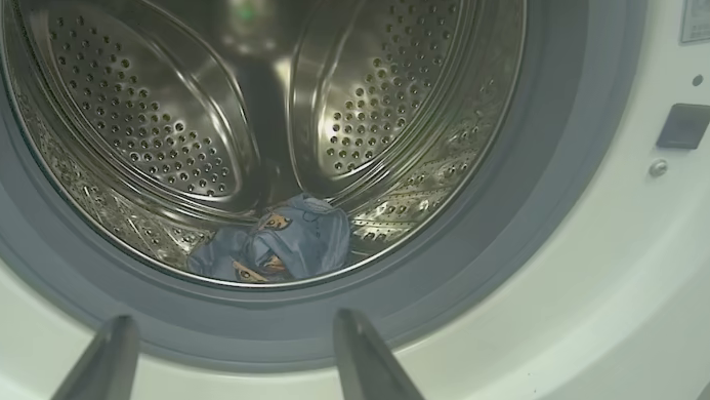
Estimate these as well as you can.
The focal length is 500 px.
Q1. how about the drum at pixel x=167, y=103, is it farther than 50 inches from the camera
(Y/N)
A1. N

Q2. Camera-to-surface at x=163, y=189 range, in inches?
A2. 23.5 inches

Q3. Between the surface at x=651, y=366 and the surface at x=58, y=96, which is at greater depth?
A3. The surface at x=58, y=96

